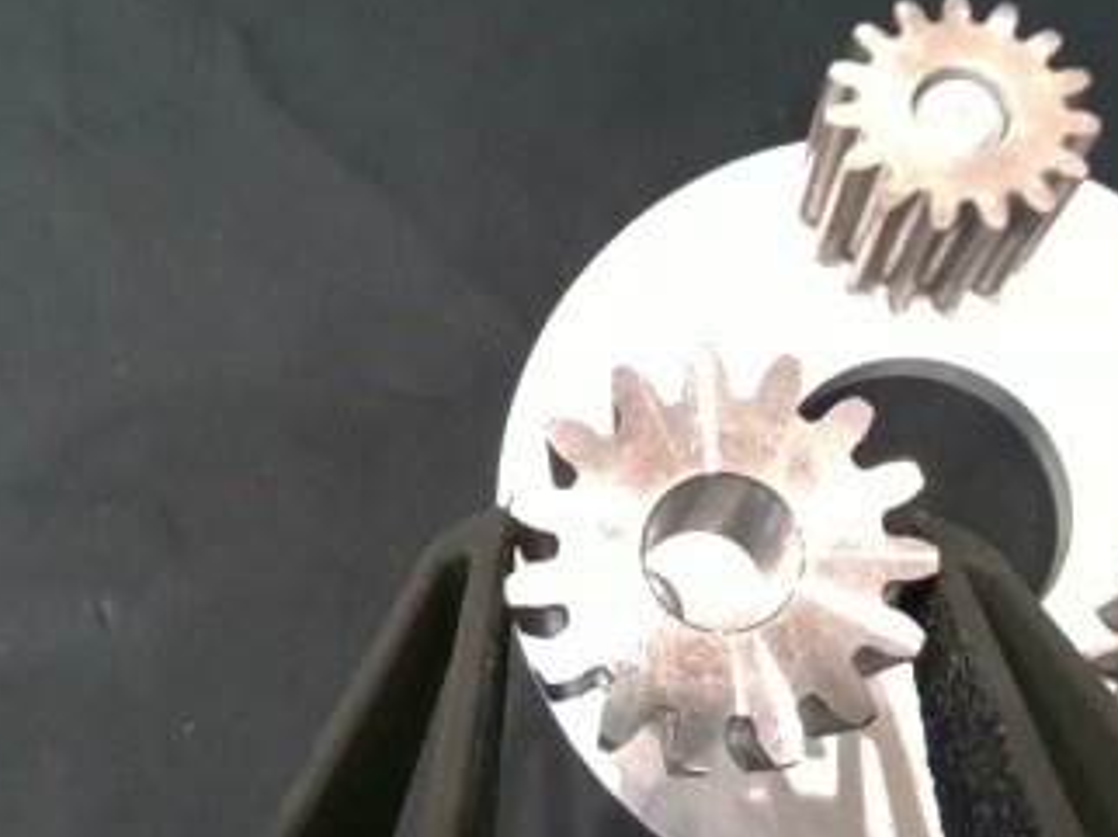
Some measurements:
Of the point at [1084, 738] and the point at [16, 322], the point at [1084, 738] is higher.
